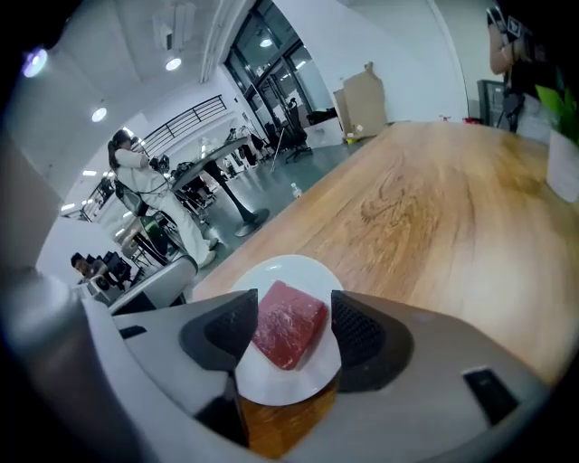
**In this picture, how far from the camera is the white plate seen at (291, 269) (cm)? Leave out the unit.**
16.9

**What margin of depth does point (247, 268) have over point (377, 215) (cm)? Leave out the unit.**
4.7

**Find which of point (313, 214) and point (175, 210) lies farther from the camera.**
point (175, 210)

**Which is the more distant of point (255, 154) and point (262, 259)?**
point (255, 154)

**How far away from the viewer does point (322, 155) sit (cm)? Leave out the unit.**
238.6

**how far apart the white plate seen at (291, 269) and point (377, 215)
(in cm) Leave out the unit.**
14.0

